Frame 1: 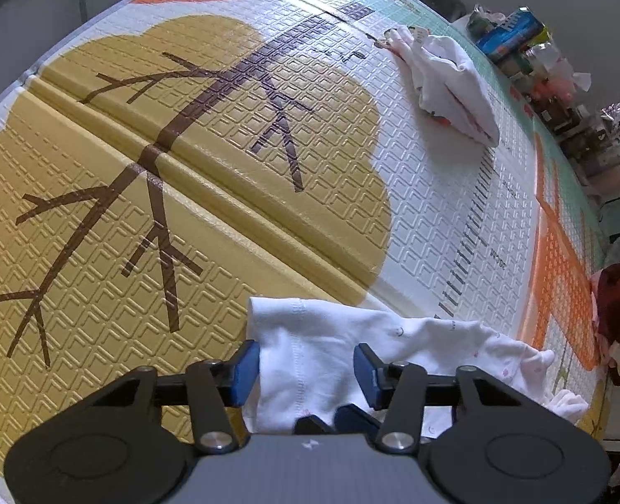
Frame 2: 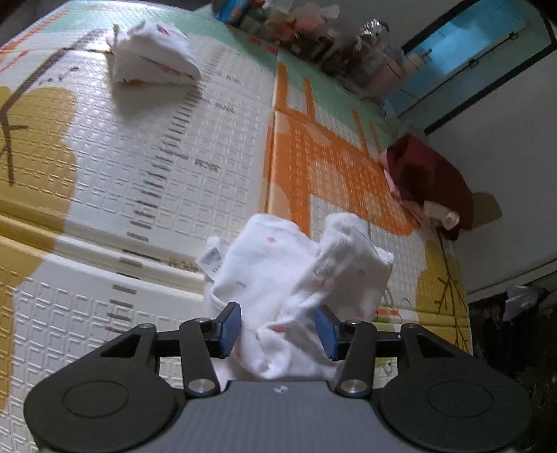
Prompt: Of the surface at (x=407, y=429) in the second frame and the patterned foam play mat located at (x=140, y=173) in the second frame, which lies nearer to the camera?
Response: the surface at (x=407, y=429) in the second frame

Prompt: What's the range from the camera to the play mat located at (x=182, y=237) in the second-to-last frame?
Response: approx. 177 millimeters

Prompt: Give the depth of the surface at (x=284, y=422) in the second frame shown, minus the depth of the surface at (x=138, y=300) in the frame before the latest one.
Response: -110 millimeters

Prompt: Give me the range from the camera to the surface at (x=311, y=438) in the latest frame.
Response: approx. 43 millimeters

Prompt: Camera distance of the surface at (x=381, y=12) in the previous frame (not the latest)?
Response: approx. 365 millimeters

